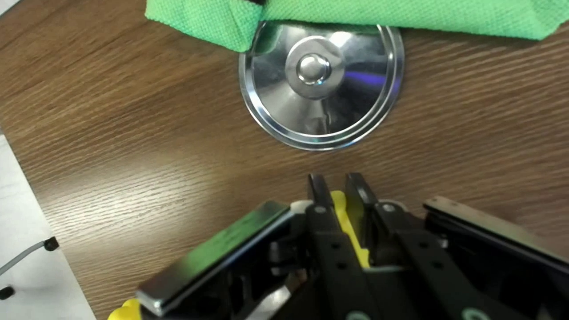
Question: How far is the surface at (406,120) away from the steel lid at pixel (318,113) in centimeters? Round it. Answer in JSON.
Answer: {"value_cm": 5}

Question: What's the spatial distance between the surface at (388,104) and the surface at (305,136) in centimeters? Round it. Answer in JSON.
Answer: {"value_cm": 5}

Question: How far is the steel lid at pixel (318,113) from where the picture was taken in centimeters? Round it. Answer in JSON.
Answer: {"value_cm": 20}

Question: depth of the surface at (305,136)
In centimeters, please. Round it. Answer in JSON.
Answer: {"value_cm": 20}

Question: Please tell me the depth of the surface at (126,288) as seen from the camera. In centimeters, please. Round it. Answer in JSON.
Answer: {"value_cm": 29}

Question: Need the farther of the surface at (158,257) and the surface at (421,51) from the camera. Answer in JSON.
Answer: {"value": "surface at (158,257)"}

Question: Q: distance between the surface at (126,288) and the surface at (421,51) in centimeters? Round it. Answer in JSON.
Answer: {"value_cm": 30}

